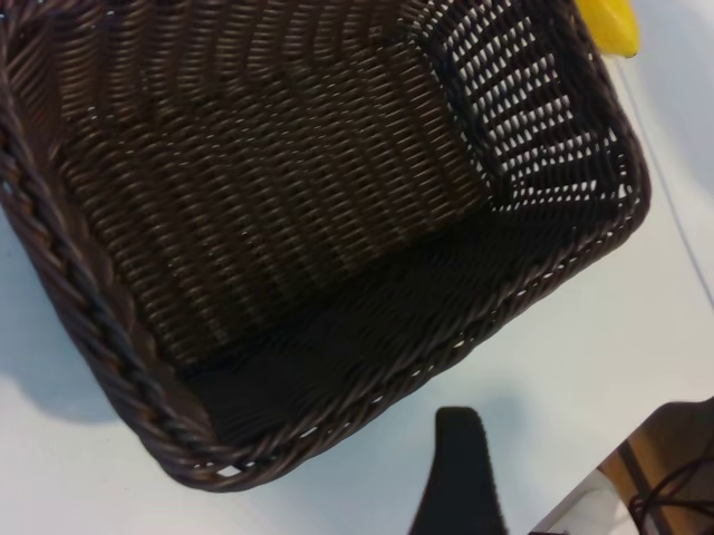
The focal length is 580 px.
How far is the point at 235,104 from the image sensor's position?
12.88 inches

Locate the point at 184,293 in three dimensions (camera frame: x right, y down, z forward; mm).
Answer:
(-93, 19, 301)

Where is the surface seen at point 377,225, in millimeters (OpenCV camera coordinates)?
(8, -18, 351)

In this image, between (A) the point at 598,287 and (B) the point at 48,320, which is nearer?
(B) the point at 48,320

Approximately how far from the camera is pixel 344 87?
0.356 metres

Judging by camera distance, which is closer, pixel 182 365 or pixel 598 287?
pixel 182 365

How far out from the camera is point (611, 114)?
318 mm

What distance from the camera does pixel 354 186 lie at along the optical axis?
0.351m

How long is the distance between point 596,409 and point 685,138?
0.788 ft

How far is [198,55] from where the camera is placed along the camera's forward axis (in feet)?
0.975

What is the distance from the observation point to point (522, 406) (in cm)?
36.7

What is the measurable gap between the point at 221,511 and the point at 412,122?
0.826 feet

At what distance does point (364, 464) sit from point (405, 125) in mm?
207

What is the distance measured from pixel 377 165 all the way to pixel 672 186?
256mm

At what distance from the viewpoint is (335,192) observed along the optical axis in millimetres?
346

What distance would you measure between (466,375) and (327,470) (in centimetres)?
10.1

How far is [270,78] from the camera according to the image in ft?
1.103

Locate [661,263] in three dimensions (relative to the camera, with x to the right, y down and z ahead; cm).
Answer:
(22.6, 0.6, 44.4)

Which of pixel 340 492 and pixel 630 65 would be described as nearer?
pixel 340 492

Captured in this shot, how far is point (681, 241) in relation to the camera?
458mm

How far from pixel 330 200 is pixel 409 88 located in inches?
3.75
